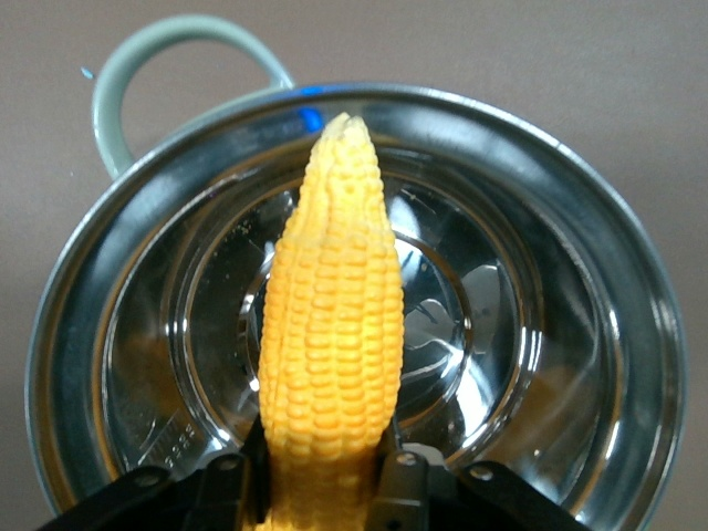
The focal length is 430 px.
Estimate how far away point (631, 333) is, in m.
0.16
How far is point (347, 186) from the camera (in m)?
0.12
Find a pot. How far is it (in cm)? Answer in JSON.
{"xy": [495, 323], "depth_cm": 27.3}
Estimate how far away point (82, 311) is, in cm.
14.7
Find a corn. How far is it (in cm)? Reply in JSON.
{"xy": [333, 321], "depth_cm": 11.8}
